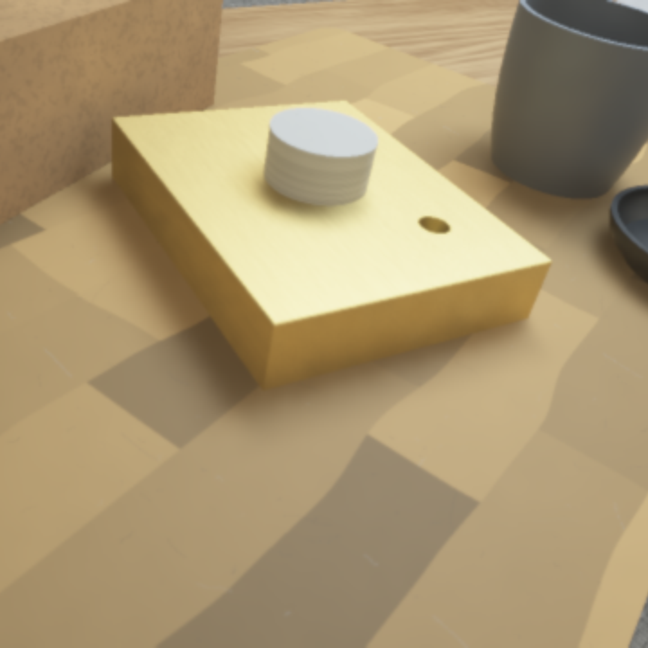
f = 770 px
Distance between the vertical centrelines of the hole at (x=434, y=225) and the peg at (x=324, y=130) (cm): 6
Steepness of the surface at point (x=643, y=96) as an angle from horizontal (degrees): 87
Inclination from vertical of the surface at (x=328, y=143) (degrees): 90
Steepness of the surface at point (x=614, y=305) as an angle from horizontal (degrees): 0
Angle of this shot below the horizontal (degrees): 37
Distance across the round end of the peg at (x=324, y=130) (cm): 5
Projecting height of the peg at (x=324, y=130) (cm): 2
